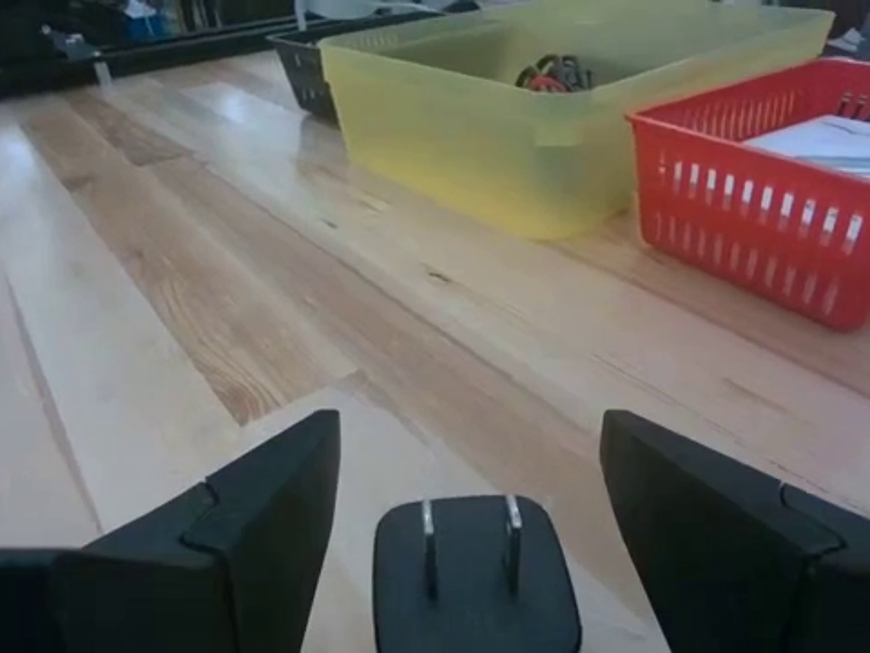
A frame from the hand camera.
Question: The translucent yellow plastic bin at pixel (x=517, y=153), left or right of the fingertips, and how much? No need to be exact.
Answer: right 31 mm

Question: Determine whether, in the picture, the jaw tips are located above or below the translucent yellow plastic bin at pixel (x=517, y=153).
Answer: below

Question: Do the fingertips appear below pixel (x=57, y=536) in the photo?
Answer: no

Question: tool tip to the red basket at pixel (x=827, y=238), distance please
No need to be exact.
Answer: about 157 mm

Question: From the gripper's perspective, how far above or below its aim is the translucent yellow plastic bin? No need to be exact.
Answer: up 38 mm

